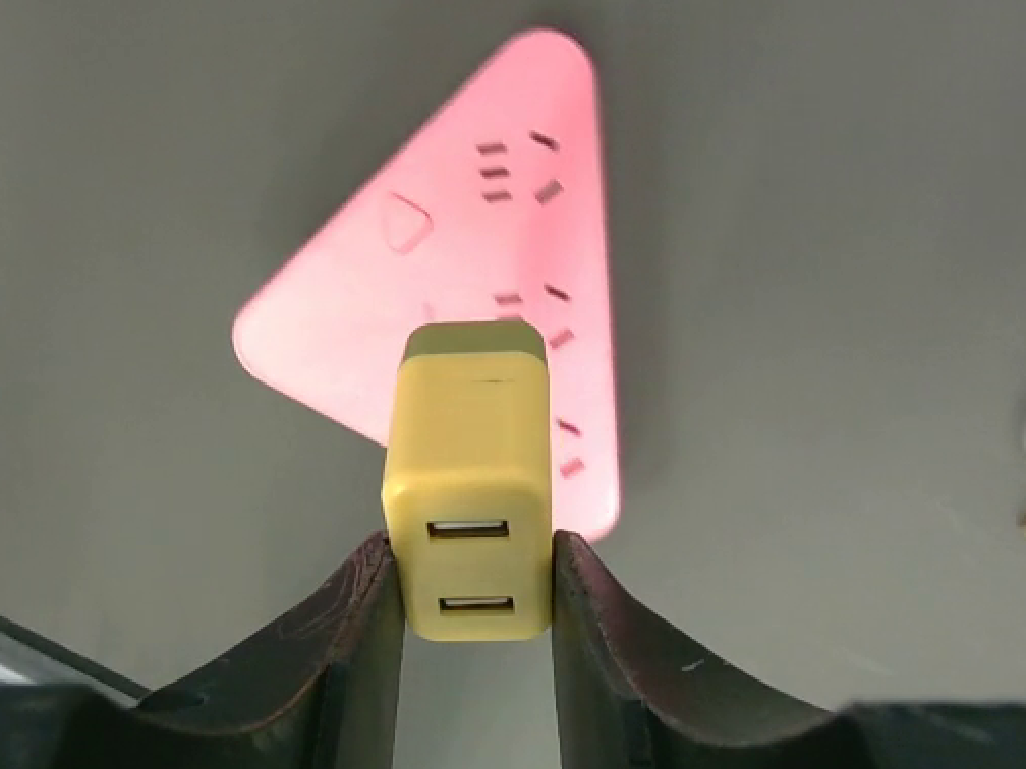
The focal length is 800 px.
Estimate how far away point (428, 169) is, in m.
0.220
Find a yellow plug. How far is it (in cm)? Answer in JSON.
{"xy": [469, 458], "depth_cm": 12.5}
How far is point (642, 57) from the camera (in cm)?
22.7
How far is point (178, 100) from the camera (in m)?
0.277
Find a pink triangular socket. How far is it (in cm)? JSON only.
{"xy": [483, 222], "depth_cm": 22.4}
